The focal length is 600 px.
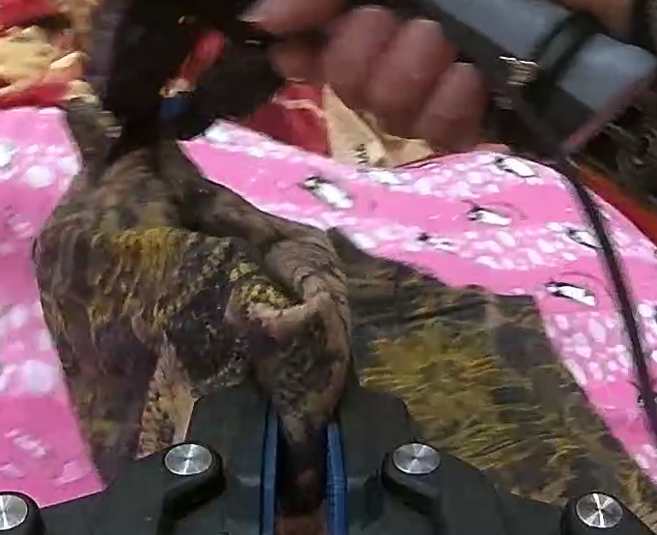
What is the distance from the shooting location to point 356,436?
90mm

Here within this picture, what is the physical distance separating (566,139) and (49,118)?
406 millimetres

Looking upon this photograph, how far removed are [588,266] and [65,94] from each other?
1.688 feet

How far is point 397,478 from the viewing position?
0.257ft

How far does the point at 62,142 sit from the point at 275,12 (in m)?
0.28

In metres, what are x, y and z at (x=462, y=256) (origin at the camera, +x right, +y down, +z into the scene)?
(0.113, -0.008, 0.495)

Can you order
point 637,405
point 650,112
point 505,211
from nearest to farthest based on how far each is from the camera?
point 637,405 → point 505,211 → point 650,112

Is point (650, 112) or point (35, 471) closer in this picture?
point (35, 471)

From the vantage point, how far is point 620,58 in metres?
0.15

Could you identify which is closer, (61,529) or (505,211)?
(61,529)

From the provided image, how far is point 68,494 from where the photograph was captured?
0.24 meters

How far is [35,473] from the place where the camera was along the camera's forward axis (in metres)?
0.24

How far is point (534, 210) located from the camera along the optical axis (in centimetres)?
62.1

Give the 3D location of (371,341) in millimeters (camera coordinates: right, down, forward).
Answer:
(26, 45, 359)

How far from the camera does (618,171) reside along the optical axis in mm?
1284

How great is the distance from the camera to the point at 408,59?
0.549 ft

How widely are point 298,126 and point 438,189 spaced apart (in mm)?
276

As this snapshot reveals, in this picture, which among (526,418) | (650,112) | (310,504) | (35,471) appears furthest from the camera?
(650,112)

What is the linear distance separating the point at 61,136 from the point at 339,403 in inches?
14.97

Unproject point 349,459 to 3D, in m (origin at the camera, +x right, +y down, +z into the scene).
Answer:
(0.003, 0.028, 0.085)

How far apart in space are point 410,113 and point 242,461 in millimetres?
125

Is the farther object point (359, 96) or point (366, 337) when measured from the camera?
point (366, 337)

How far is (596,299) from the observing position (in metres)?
0.50
